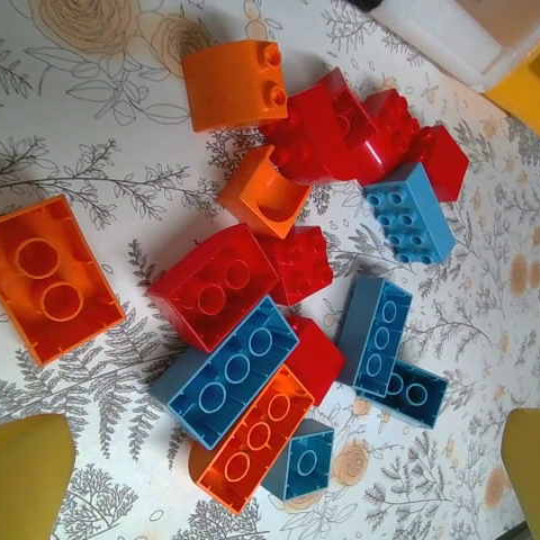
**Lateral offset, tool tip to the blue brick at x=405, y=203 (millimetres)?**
Right 70 millimeters.

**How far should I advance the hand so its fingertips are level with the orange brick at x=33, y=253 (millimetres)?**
59 millimeters.

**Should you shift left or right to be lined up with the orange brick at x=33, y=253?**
Left.

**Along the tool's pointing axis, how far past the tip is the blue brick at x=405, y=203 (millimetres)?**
178 millimeters.

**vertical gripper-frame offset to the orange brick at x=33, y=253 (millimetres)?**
Up 15 millimeters.

